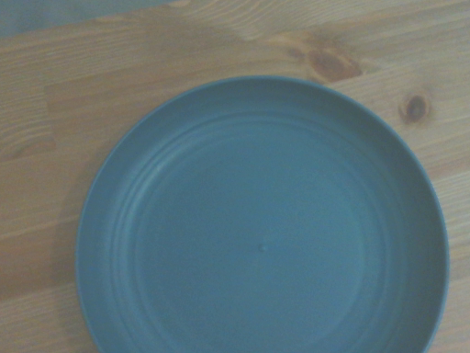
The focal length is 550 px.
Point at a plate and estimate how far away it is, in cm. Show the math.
Pixel: (261, 240)
Endpoints: (77, 232), (446, 232)
Size in pixels = 446 - 77 = 369 px
Physical size: about 19.9 cm
Distance = focal length * physical size / size in pixels = 550 * 19.9 / 369 = 29.7 cm
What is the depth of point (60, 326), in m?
0.302
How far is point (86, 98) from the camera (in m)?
0.352
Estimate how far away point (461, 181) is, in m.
0.343
